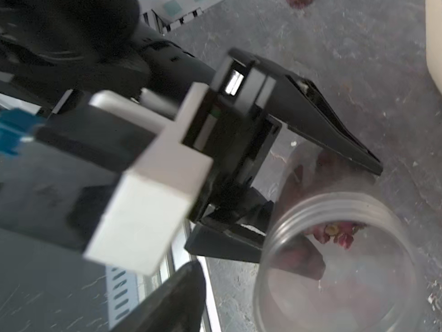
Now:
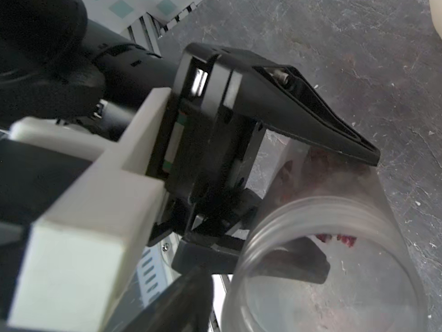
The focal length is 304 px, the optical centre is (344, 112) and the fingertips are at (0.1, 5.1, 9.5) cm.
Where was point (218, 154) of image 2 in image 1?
[238, 149]
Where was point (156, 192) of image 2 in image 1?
[207, 167]
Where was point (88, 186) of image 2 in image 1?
[159, 152]
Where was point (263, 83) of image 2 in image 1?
[292, 89]
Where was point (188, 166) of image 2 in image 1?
[217, 154]
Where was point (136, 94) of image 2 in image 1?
[172, 86]
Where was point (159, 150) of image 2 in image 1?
[190, 138]
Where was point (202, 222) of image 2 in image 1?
[214, 211]
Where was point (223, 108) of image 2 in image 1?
[254, 106]
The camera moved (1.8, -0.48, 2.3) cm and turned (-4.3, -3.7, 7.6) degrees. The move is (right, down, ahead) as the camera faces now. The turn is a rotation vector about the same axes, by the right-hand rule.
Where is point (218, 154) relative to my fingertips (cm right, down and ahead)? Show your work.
Same point in image 1: (238, 149)
Lens distortion: small
Without the rotation = (238, 149) rotated by (4.3, 3.7, -7.6) degrees = (264, 138)
Shift in x = 264 - 218 = 46 px
Pixels from centre = 264 - 344 = -80 px
Depth = (focal length * move right - pixels from centre * move ahead) / shift = (304 * 1.8 - (-80) * 2.3) / 46 = (547.2 - (-184)) / 46 = 731.2 / 46 = 15.9 cm
Right of the camera = (x - centre x) * depth / focal length = (218 - 344) * 15.9 / 304 = -6.6 cm
Down from the camera = (y - centre y) * depth / focal length = (154 - 112) * 15.9 / 304 = 2.2 cm
From the fingertips = (right, down, depth) - fingertips = (-6.6, 2.2, 15.9) - (0.1, 5.1, 9.5) = (-6.7, -2.9, 6.4) cm
Would closing now pinch that exact spot? no
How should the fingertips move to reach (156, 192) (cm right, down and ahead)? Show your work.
Same point in image 1: (207, 167)
Lens distortion: small
Without the rotation = (207, 167) rotated by (4.3, 3.7, -7.6) degrees = (238, 158)
Shift in x = 238 - 156 = 82 px
Pixels from centre = 238 - 344 = -106 px
Depth = (focal length * move right - pixels from centre * move ahead) / shift = (304 * 1.8 - (-106) * 2.3) / 82 = (547.2 - (-243.8)) / 82 = 791 / 82 = 9.6 cm
Right of the camera = (x - centre x) * depth / focal length = (156 - 344) * 9.6 / 304 = -5.9 cm
Down from the camera = (y - centre y) * depth / focal length = (192 - 112) * 9.6 / 304 = 2.5 cm
From the fingertips = (right, down, depth) - fingertips = (-5.9, 2.5, 9.6) - (0.1, 5.1, 9.5) = (-6.0, -2.6, 0.1) cm
Would closing now pinch that exact spot? no
